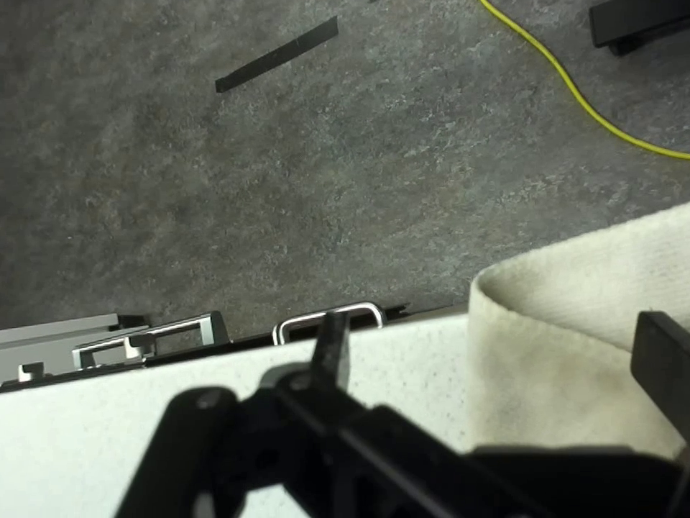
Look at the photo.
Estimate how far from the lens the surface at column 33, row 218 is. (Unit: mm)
About 2424 mm.
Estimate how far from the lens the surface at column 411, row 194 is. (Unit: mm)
About 1270 mm.
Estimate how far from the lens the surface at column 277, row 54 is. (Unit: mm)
About 1493 mm.
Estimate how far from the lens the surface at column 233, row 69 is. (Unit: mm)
About 1603 mm.
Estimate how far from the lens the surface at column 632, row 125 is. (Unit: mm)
About 967 mm.
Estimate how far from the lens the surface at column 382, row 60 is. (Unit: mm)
About 1289 mm.
